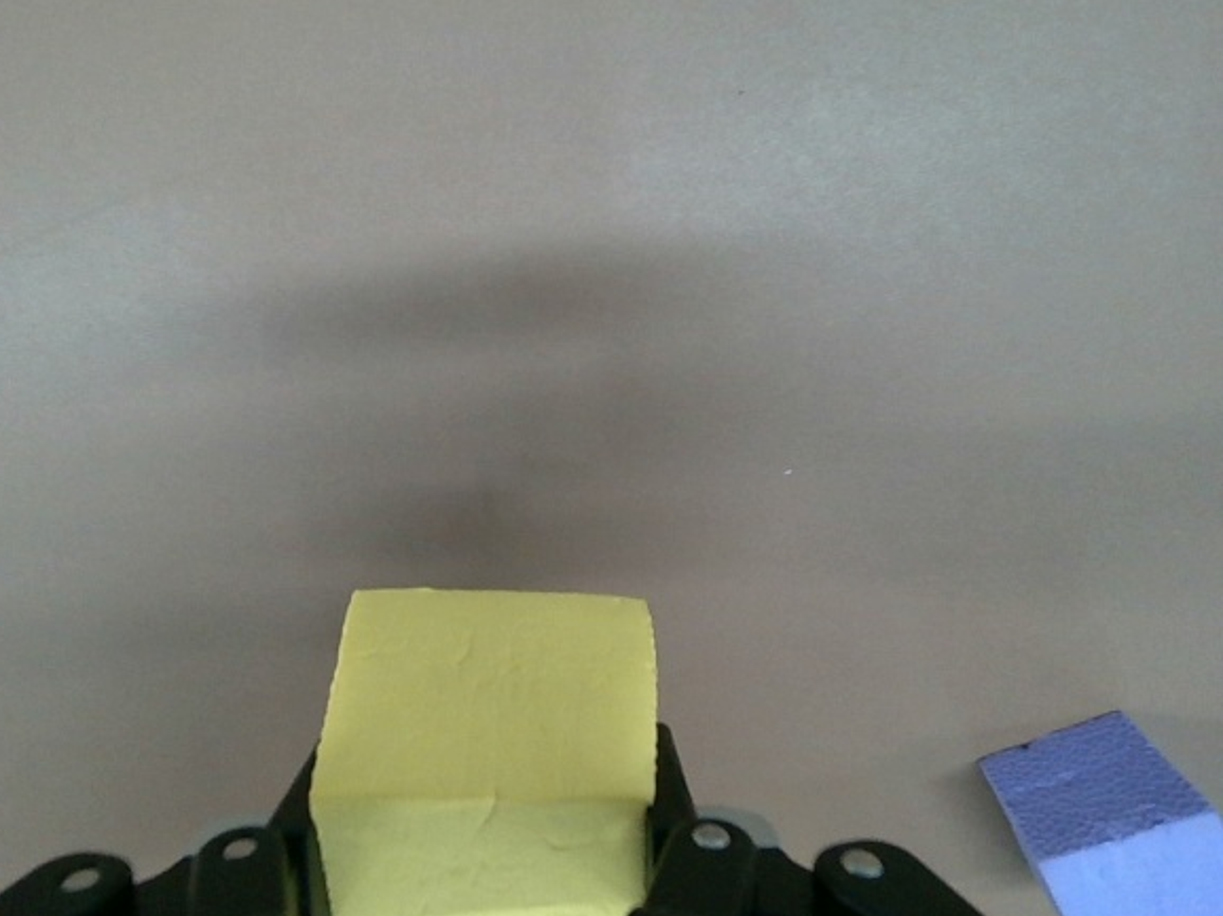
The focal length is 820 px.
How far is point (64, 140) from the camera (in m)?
0.322
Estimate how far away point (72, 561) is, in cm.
37.3
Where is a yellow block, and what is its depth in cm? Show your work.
Pixel: (483, 785)
Edges: (314, 777), (652, 777)
Span in the image = 652 - 314 = 338 px
Real span ≈ 5.2 cm
Depth = focal length × real span / span in the image = 820 × 5.2 / 338 = 12.6 cm
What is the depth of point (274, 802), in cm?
39.3
